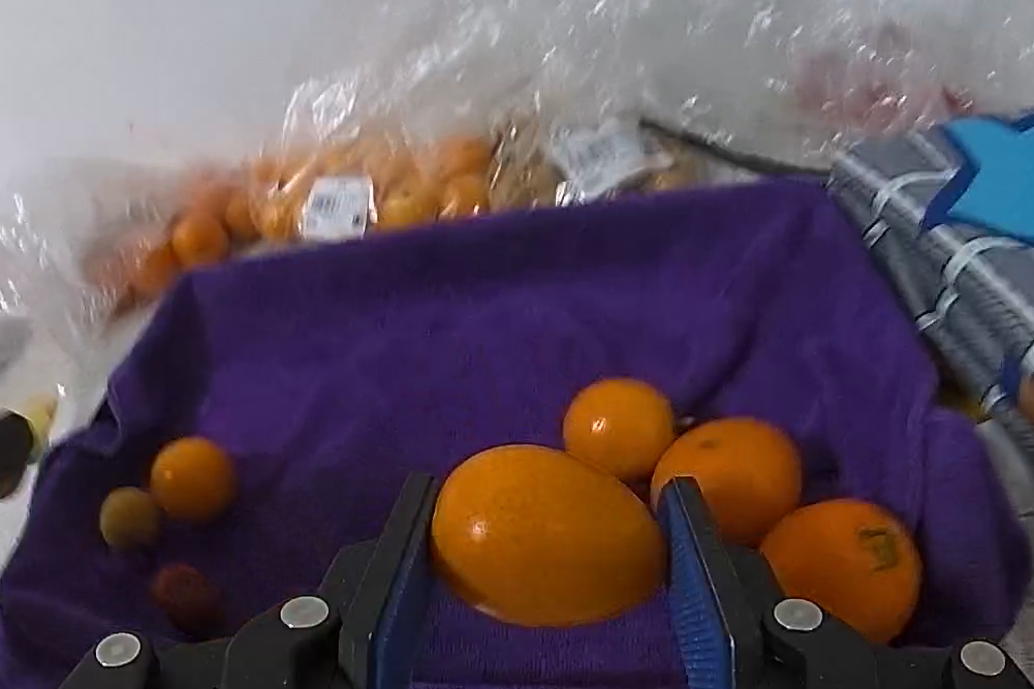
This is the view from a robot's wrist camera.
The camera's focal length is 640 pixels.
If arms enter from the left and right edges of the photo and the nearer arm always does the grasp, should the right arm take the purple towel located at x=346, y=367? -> no
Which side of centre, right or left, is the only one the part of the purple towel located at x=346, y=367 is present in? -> left
